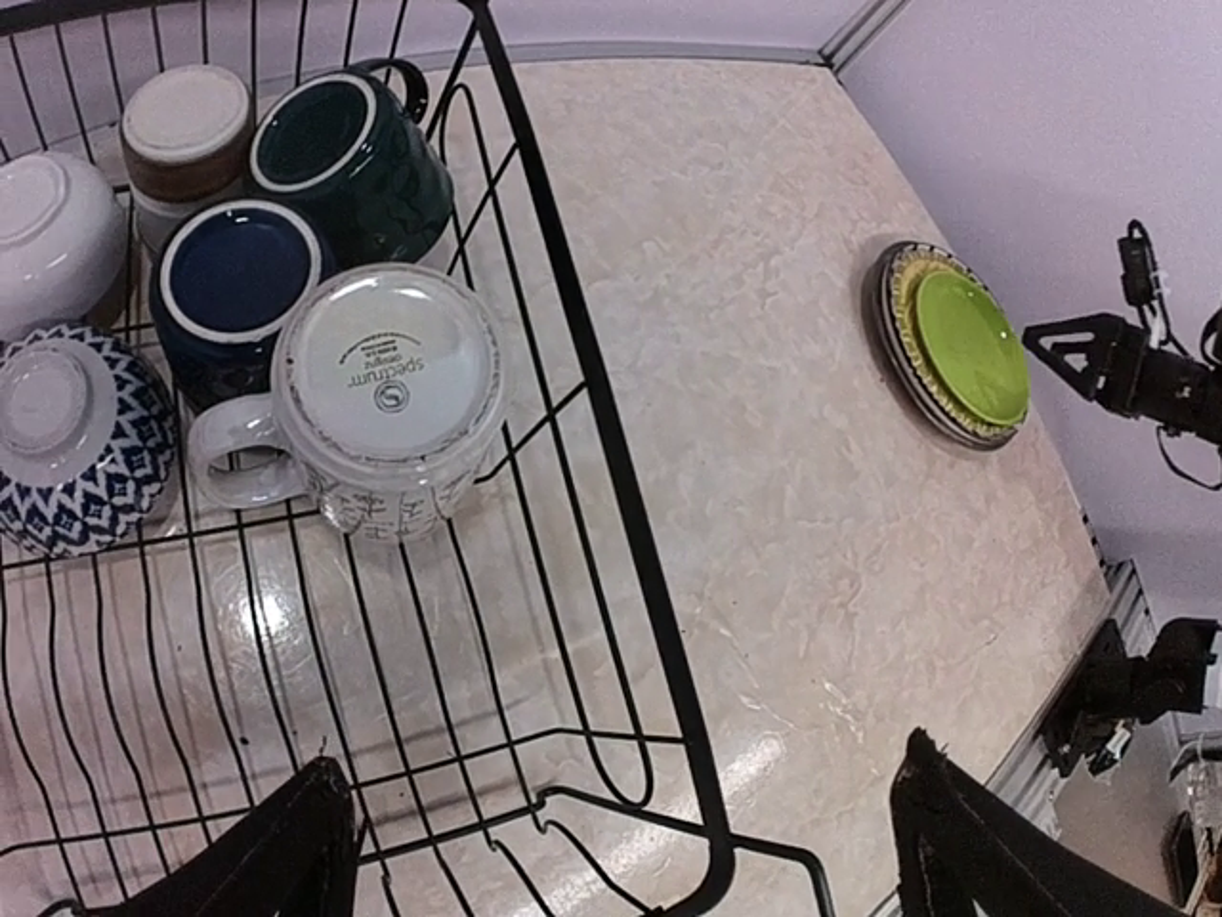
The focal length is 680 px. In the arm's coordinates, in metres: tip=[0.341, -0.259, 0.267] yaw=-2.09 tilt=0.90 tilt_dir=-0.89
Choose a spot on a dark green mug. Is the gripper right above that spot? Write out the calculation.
Dark green mug: pixel (354, 163)
Spot straight below the gripper: (410, 729)
Error right in the picture ≈ -0.064 m
Error up in the picture ≈ 0.232 m
Picture right, in the arm's axes = (cos(yaw), sin(yaw)) = (cos(-2.09), sin(-2.09)) = (-0.496, -0.868)
Picture up, in the arm's axes = (-sin(yaw), cos(yaw)) = (0.868, -0.496)
Move = error right × picture right + error up × picture up = -0.064 × (-0.496, -0.868) + 0.232 × (0.868, -0.496) = (0.233, -0.060) m
Target = tip + move = (0.341, -0.259) + (0.233, -0.060) = (0.574, -0.319) m
Distance to move = √(0.233² + (-0.060)²) = 0.241 m
Lined up (within 0.02 m)? 0.241 ≥ 0.02, so no
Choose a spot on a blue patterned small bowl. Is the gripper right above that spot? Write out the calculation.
Blue patterned small bowl: pixel (77, 430)
Spot straight below the gripper: (410, 729)
Error right in the picture ≈ -0.165 m
Error up in the picture ≈ 0.108 m
Picture right, in the arm's axes = (cos(yaw), sin(yaw)) = (cos(-2.09), sin(-2.09)) = (-0.496, -0.868)
Picture up, in the arm's axes = (-sin(yaw), cos(yaw)) = (0.868, -0.496)
Move = error right × picture right + error up × picture up = -0.165 × (-0.496, -0.868) + 0.108 × (0.868, -0.496) = (0.176, 0.090) m
Target = tip + move = (0.341, -0.259) + (0.176, 0.090) = (0.517, -0.169) m
Distance to move = √(0.176² + 0.090²) = 0.198 m
Lined up (within 0.02 m)? 0.198 ≥ 0.02, so no
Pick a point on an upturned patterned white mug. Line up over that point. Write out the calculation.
Upturned patterned white mug: pixel (392, 392)
Spot straight below the gripper: (410, 729)
Error right in the picture ≈ -0.031 m
Error up in the picture ≈ 0.115 m
Picture right, in the arm's axes = (cos(yaw), sin(yaw)) = (cos(-2.09), sin(-2.09)) = (-0.496, -0.868)
Picture up, in the arm's axes = (-sin(yaw), cos(yaw)) = (0.868, -0.496)
Move = error right × picture right + error up × picture up = -0.031 × (-0.496, -0.868) + 0.115 × (0.868, -0.496) = (0.115, -0.030) m
Target = tip + move = (0.341, -0.259) + (0.115, -0.030) = (0.456, -0.289) m
Distance to move = √(0.115² + (-0.030)²) = 0.119 m
Lined up before the move (within 0.02 m)? 0.119 ≥ 0.02, so no
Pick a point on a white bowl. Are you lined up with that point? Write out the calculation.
White bowl: pixel (46, 230)
Spot straight below the gripper: (410, 729)
Error right in the picture ≈ -0.219 m
Error up in the picture ≈ 0.204 m
Picture right, in the arm's axes = (cos(yaw), sin(yaw)) = (cos(-2.09), sin(-2.09)) = (-0.496, -0.868)
Picture up, in the arm's axes = (-sin(yaw), cos(yaw)) = (0.868, -0.496)
Move = error right × picture right + error up × picture up = -0.219 × (-0.496, -0.868) + 0.204 × (0.868, -0.496) = (0.286, 0.089) m
Target = tip + move = (0.341, -0.259) + (0.286, 0.089) = (0.627, -0.170) m
Distance to move = √(0.286² + 0.089²) = 0.300 m
Lined up (within 0.02 m)? 0.300 ≥ 0.02, so no
